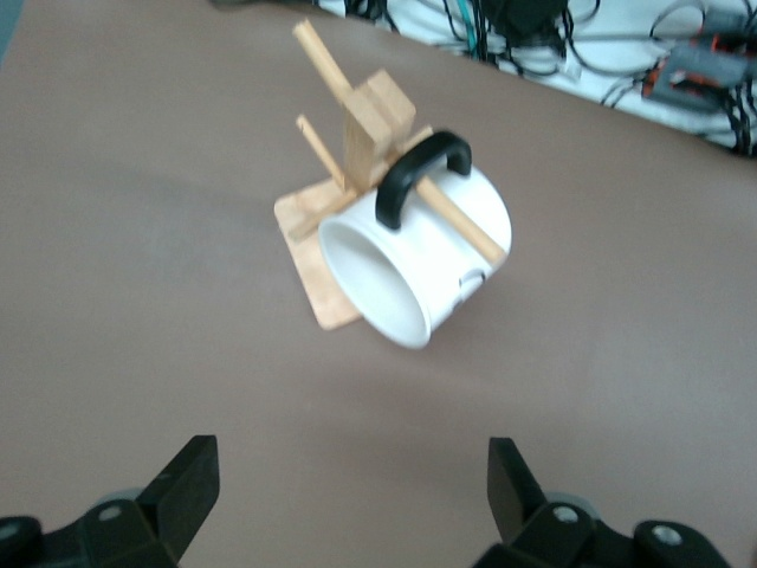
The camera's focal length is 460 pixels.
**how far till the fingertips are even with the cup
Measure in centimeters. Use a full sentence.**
The along-axis distance from the fingertips to the cup works out to 8.4 cm.

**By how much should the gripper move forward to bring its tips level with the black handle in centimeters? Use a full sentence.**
Depth-wise, along the approach, the black handle lies in front of the fingers by 7.6 cm.

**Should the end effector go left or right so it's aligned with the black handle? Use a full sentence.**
In the photo, the black handle is found to the right of the gripper.

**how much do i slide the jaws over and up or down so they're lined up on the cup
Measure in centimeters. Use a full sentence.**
You point straight at the cup after moving 2.3 cm to the right and 6.1 cm up.

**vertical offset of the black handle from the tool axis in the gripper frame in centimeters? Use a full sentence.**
From the hand camera's perspective, the black handle is offset from the gripper centerline by 12.9 cm up.

